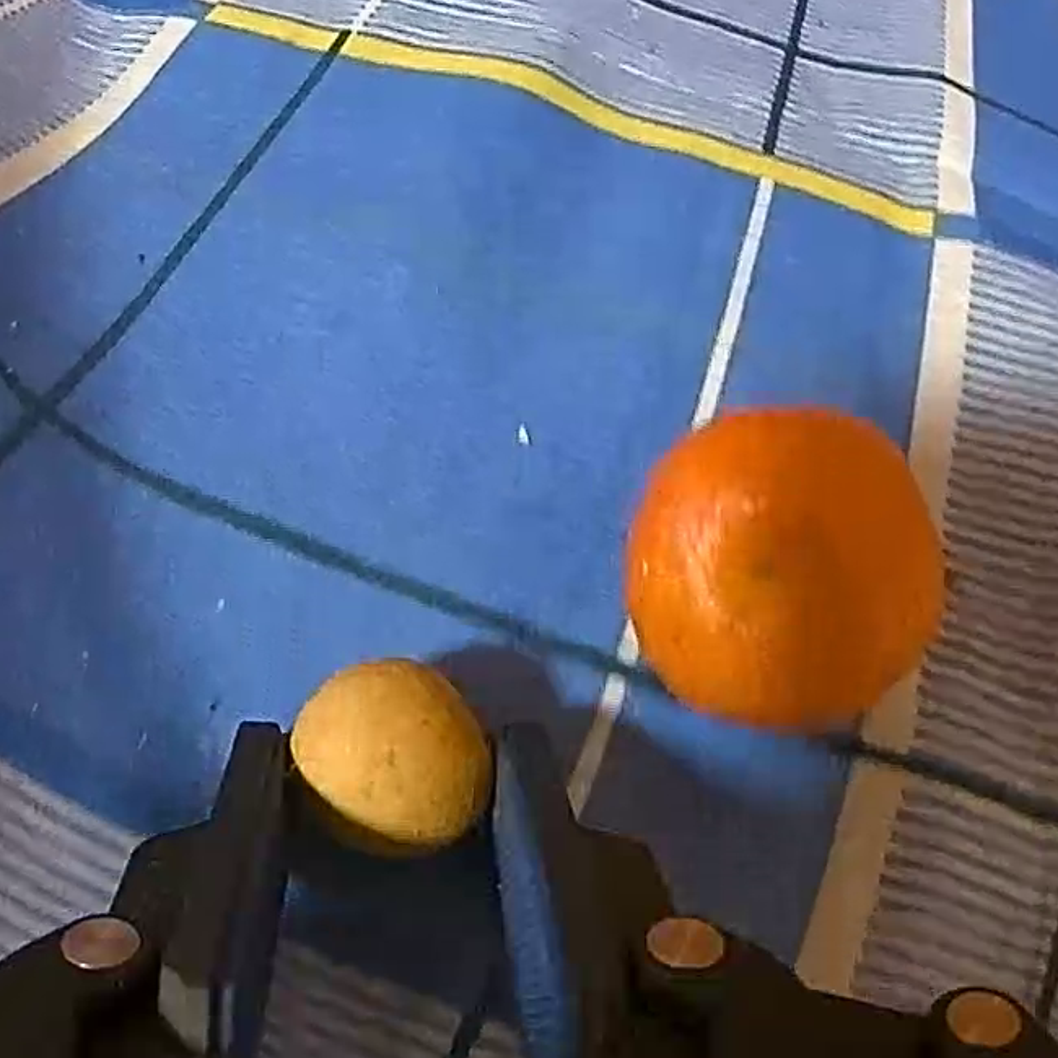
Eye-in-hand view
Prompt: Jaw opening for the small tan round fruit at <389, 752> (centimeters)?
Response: Maybe 2.1 centimeters.

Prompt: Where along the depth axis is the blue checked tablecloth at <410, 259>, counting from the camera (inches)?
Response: It's roughly 6.7 inches from the lens.

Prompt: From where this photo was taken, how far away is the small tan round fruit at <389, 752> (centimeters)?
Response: Roughly 10.8 centimeters from the viewpoint.

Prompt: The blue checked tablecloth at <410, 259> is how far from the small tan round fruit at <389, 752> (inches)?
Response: It comes to 3.7 inches.

